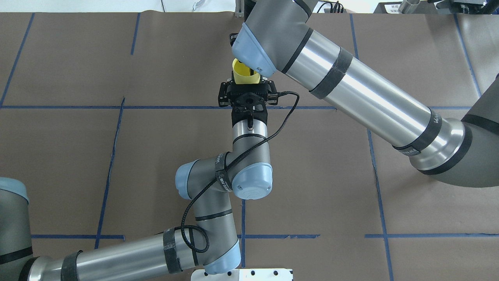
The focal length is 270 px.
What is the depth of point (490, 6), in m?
1.121
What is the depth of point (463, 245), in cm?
75.9
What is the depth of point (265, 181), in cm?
49.1
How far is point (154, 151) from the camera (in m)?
0.845
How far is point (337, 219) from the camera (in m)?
0.775
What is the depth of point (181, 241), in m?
0.506
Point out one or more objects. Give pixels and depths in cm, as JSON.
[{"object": "small metal cup", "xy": [407, 6], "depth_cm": 107.7}]
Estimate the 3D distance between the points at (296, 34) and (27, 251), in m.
0.584
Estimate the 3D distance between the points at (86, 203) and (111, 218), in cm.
9.2
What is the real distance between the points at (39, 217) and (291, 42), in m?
0.833
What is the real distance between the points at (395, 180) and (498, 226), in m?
0.295
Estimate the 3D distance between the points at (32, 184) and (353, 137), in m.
0.973
